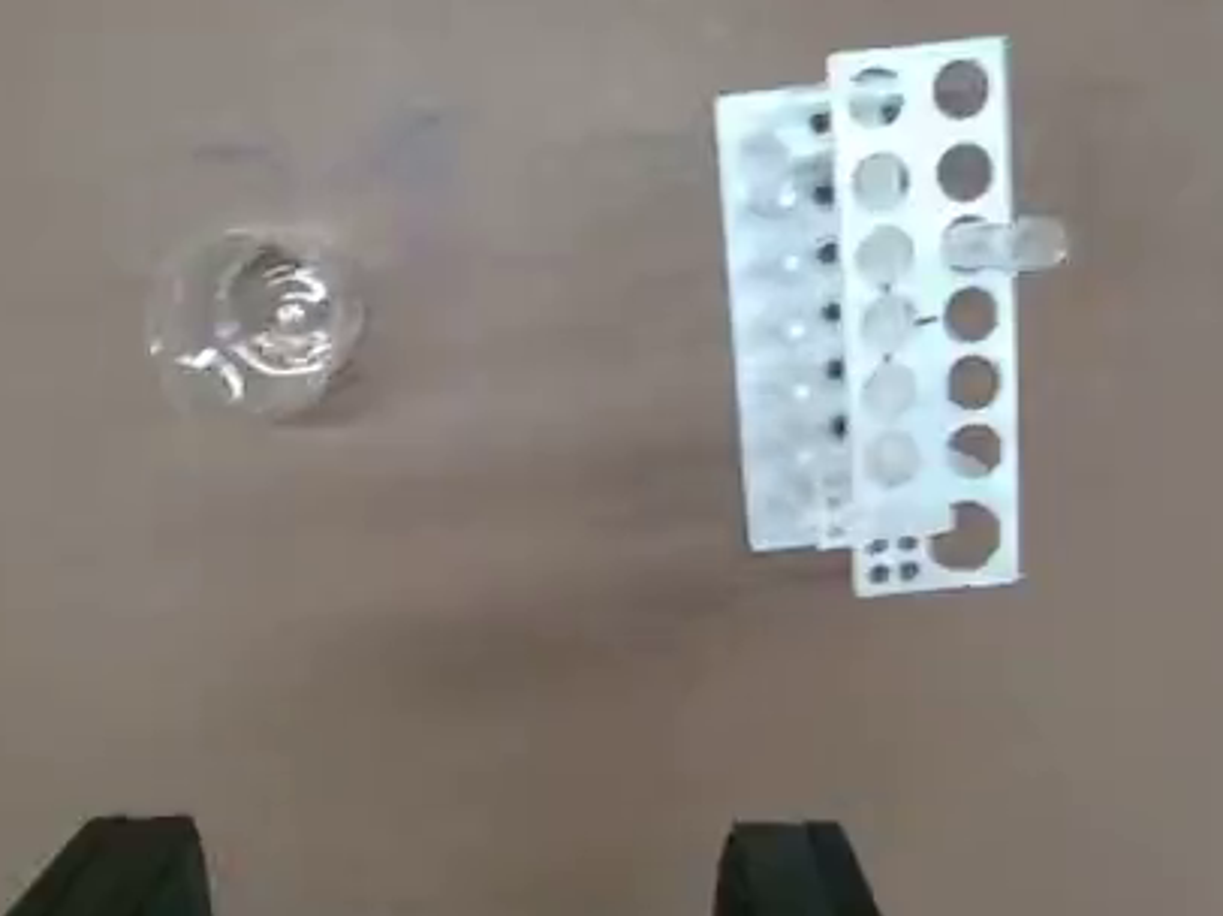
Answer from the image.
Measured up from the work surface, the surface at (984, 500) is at 10 cm.
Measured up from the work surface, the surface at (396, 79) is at 0 cm.
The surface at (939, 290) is 10 cm above the work surface.
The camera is 56 cm above the work surface.
